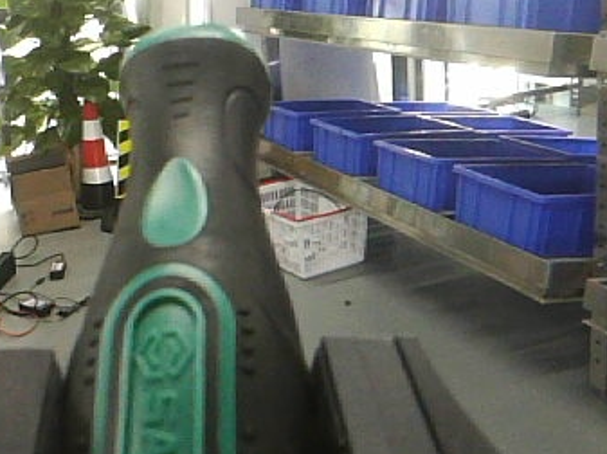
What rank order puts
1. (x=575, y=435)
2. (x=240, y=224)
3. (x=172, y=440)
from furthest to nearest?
(x=575, y=435), (x=240, y=224), (x=172, y=440)

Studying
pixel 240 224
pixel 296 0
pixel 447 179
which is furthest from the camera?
pixel 296 0

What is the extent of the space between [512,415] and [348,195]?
1.002m

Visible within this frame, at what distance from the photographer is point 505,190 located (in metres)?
2.297

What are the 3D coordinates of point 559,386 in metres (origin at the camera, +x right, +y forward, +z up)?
(0.631, 2.369, -0.396)

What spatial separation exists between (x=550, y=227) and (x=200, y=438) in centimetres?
219.6

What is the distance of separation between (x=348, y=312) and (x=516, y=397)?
26.02 inches

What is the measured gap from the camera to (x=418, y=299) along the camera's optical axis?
291.6cm

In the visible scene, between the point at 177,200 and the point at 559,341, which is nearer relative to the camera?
the point at 177,200

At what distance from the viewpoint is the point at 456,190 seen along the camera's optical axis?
99.04 inches

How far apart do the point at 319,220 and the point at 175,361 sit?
3007 millimetres

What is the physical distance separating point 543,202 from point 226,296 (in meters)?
2.170

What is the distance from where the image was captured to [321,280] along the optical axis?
3129 mm

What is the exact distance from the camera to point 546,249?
221.6 cm

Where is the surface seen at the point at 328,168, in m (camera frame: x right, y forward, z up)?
(0.088, 3.128, 0.205)

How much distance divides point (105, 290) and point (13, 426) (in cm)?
2.1

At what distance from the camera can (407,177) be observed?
269.4cm

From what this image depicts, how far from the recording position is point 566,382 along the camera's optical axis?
7.840ft

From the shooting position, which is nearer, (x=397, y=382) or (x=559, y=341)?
(x=397, y=382)

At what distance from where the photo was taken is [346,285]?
3.060 metres

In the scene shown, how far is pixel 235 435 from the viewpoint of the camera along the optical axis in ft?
0.311

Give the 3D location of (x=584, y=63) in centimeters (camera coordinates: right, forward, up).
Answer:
(57.3, 191.9, 33.9)

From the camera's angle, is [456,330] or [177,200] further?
[456,330]
